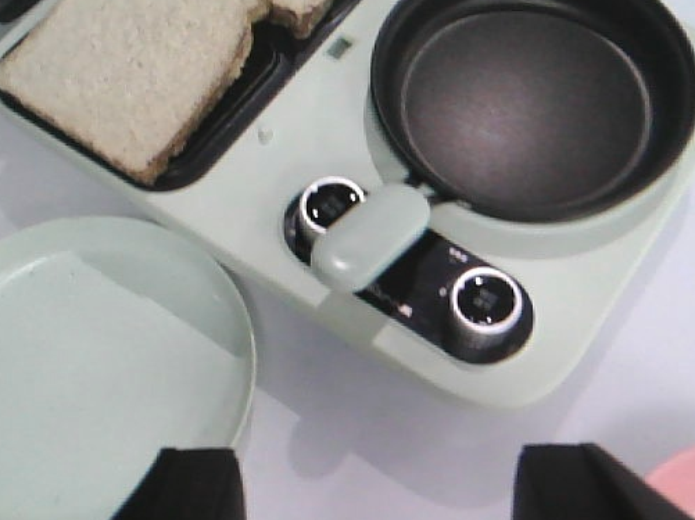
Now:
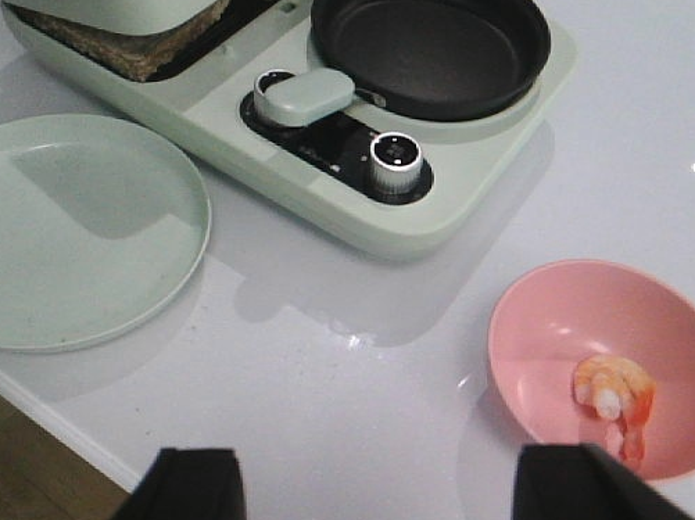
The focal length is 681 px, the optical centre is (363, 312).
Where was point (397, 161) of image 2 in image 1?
[487, 318]
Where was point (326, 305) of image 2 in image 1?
[399, 457]
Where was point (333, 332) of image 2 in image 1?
[409, 495]
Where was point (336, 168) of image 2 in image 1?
[407, 310]
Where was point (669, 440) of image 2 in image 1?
out of view
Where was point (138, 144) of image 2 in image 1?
[164, 247]
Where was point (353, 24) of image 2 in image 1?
[423, 64]
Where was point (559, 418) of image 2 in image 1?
out of view
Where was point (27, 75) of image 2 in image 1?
[30, 141]
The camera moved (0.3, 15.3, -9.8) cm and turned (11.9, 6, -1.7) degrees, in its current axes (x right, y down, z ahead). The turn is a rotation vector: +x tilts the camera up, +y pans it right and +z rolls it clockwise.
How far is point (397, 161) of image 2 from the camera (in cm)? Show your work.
In image 1: (487, 318)
Lens distortion: small
With the camera's turn undone = (487, 318) rotated by (-11.9, -6, 1.7) degrees = (414, 464)
Parallax in y = 464 − 161 = 303 px
Pixels from centre = 464 − 312 = 152 px
Depth = (focal length × move down − pixels from centre × move ahead) / parallax = (681 × 15.3 − 152 × (-9.8)) / 303 = (10419.3 − (-1489.6)) / 303 = 11908.9 / 303 = 39.3 cm
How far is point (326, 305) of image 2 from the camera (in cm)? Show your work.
In image 1: (399, 457)
Lens distortion: small
With the camera's turn undone = (399, 457) rotated by (-11.9, -6, 1.7) degrees = (321, 614)
Parallax in y = 614 − 305 = 309 px
Pixels from centre = 614 − 312 = 302 px
Depth = (focal length × move down − pixels from centre × move ahead) / parallax = (681 × 15.3 − 302 × (-9.8)) / 309 = (10419.3 − (-2959.6)) / 309 = 13378.9 / 309 = 43.3 cm
